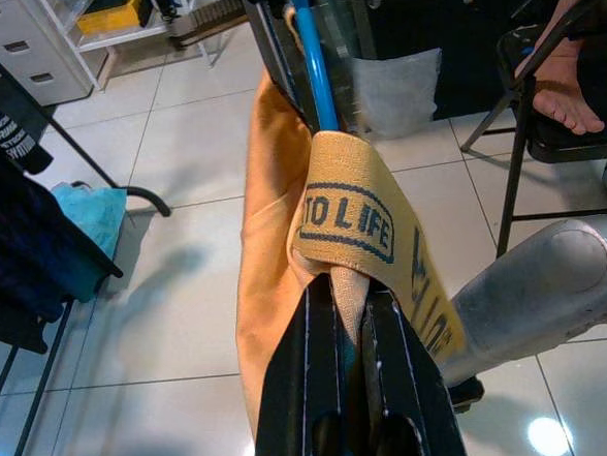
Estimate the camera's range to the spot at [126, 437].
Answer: 923mm
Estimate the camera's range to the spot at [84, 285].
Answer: 983mm
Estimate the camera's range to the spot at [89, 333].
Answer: 1087mm
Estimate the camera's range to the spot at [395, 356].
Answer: 72mm
